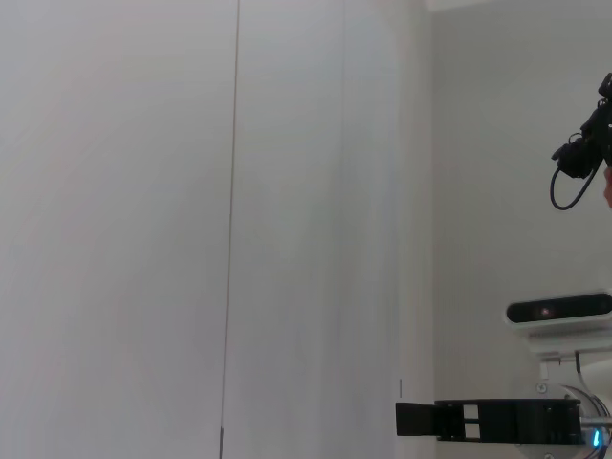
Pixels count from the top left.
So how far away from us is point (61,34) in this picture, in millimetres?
495 millimetres
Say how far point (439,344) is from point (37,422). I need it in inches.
50.0 inches
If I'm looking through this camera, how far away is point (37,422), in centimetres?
45.4 centimetres
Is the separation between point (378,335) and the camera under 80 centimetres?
no
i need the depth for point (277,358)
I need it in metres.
0.800 metres
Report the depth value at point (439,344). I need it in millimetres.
1575 millimetres
